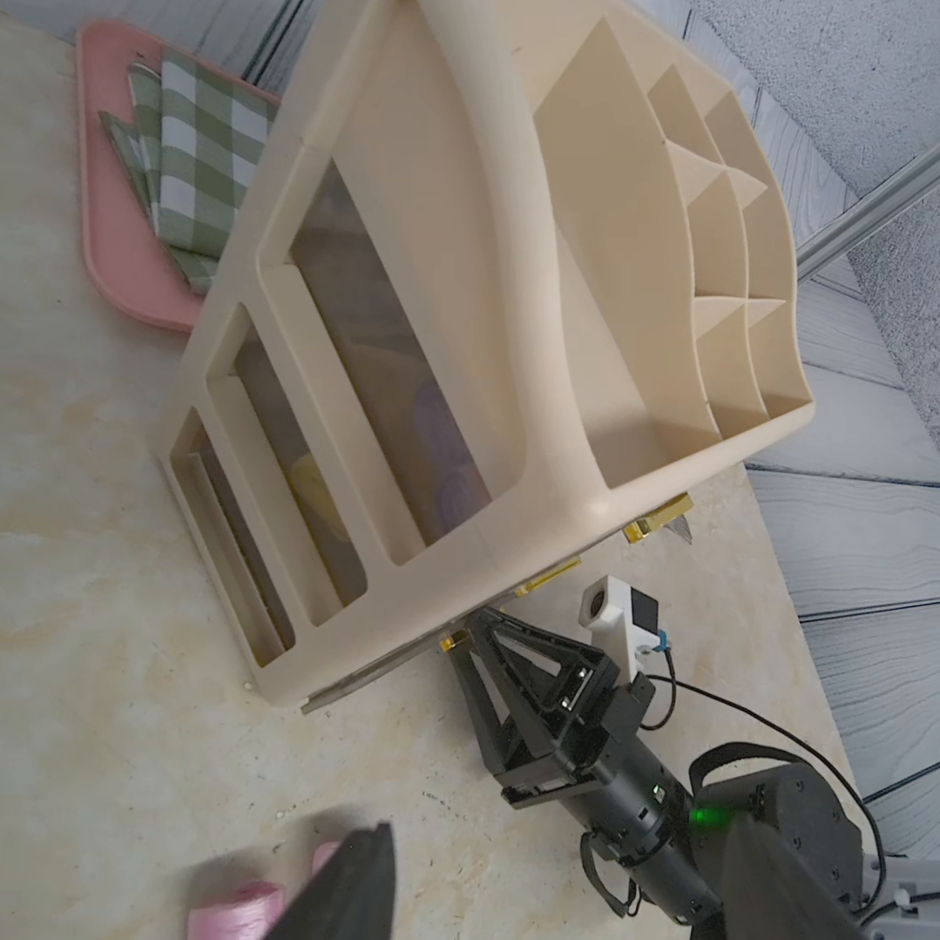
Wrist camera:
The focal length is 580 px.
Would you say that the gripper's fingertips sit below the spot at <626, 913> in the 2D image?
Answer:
no
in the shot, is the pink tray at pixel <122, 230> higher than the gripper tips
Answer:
yes
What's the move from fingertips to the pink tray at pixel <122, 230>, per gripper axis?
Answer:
0.248 metres left, 0.071 metres up, 0.316 metres forward
